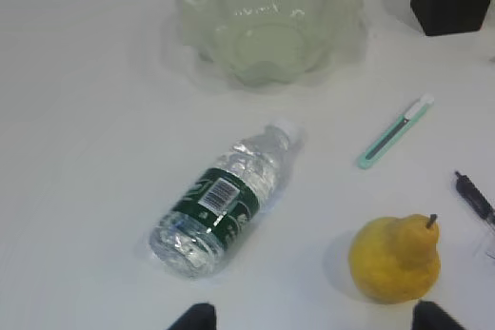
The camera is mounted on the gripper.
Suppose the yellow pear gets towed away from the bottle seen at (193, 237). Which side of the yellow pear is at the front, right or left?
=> right
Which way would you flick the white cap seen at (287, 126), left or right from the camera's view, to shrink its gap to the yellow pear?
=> right
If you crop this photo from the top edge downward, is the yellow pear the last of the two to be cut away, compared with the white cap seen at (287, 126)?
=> yes
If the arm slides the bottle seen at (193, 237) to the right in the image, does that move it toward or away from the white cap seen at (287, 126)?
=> toward
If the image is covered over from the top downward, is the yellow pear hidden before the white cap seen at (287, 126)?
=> no
